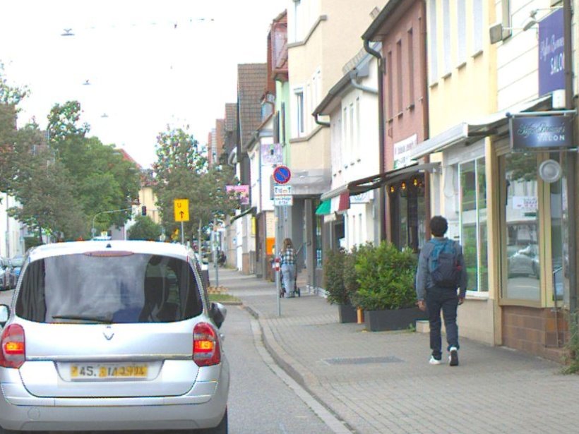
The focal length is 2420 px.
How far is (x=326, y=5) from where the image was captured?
75724mm

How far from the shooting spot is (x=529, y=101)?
3148 centimetres

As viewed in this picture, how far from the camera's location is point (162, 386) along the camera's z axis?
16.0 m

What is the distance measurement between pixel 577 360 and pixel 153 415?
1259cm

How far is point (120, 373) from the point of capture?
15.9 meters

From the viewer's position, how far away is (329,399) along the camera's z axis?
25.1 m

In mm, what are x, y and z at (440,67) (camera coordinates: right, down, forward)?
(2573, -2536, 41573)

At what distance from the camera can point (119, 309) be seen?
16011 mm

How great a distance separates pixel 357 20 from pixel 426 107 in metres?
24.9

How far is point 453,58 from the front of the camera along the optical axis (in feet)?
128

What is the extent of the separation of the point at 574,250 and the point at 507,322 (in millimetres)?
4785

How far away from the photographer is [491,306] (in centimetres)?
3487

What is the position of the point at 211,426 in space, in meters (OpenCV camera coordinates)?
(-0.52, 1.38, 16.04)

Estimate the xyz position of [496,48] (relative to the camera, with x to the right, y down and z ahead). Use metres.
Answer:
(2.86, -2.32, 33.80)

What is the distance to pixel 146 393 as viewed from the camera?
15900 millimetres
